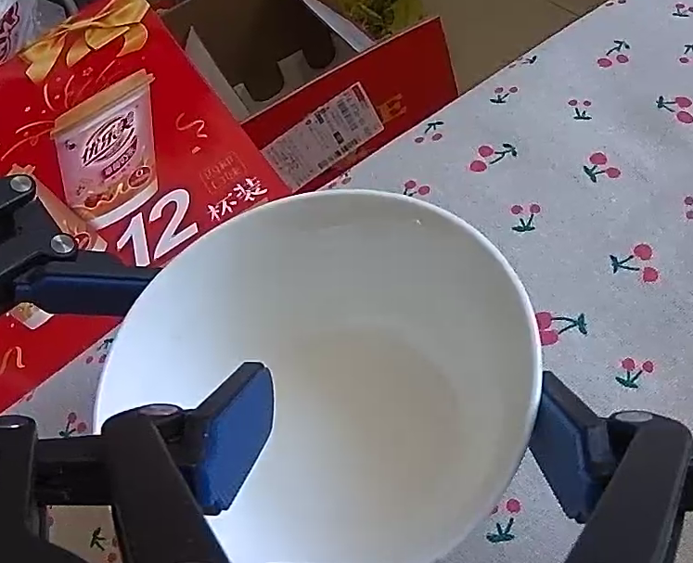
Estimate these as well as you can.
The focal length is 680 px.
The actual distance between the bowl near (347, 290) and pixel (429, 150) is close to 10.5 centimetres.
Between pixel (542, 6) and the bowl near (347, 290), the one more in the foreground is the bowl near (347, 290).
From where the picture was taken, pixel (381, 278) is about 17.0 centimetres away.
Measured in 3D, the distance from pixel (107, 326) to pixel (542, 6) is 113.1 centimetres.
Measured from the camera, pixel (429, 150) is 26.0 centimetres away.
